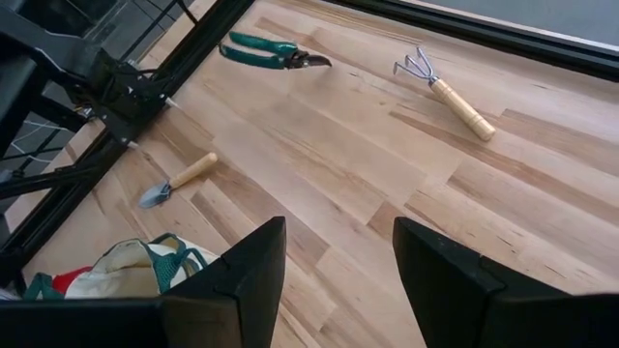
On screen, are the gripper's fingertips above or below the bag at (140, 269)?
above

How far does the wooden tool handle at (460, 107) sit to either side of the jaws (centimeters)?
right 15.6 centimeters

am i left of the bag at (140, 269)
no

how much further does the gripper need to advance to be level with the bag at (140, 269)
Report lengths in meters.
roughly 0.190 meters

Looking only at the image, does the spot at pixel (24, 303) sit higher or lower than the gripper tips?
lower

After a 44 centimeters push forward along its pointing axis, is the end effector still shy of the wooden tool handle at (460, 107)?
no

